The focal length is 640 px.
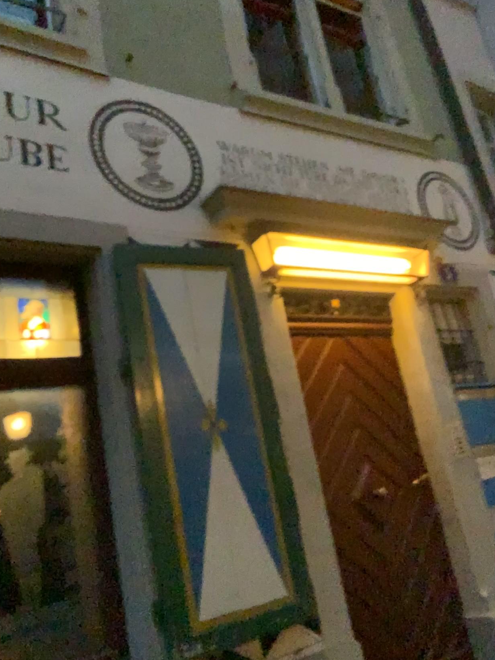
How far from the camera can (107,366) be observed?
125 inches

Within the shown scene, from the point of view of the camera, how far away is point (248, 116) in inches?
163

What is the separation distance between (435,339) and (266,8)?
9.26ft

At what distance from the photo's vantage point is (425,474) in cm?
423

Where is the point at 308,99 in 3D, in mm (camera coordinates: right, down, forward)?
(457, -1726, 4740)

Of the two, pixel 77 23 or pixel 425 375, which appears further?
pixel 425 375

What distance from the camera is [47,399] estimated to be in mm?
3042

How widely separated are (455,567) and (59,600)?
2446 millimetres

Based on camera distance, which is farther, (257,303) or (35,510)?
(257,303)

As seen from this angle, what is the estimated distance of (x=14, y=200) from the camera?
119 inches

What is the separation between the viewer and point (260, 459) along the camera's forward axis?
10.6ft

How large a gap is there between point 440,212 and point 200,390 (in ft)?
8.86

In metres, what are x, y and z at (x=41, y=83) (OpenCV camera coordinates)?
(-1.07, -1.27, 3.31)

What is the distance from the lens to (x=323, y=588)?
3.31 meters

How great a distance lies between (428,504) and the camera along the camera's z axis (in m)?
4.16

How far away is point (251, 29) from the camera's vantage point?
467 cm

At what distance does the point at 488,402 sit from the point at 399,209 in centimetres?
151

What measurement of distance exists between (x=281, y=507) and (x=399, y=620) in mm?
1165

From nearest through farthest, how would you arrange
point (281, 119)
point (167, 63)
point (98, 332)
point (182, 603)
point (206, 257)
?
point (182, 603) → point (98, 332) → point (206, 257) → point (167, 63) → point (281, 119)

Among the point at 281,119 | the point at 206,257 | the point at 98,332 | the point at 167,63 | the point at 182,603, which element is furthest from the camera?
the point at 281,119

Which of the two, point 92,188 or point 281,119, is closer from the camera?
point 92,188

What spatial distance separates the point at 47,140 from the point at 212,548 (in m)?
2.14

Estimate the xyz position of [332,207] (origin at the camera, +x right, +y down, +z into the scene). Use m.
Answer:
(0.55, -0.79, 4.11)
